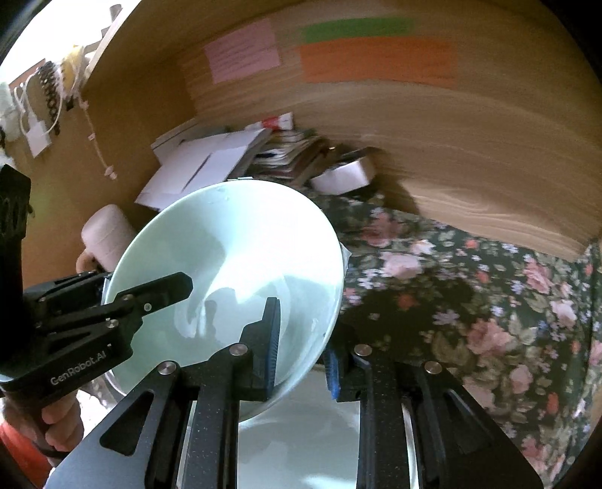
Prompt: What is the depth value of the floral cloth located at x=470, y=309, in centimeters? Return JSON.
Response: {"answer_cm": 19.9}

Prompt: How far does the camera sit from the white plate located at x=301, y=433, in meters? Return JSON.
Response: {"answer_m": 0.153}

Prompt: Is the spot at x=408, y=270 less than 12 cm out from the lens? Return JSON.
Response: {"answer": false}

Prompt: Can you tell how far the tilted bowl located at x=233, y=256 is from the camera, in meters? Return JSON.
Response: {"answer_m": 0.165}

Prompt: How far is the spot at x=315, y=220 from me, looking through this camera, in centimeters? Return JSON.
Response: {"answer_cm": 11.8}

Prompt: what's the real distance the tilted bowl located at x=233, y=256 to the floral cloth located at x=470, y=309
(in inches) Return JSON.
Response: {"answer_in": 9.9}

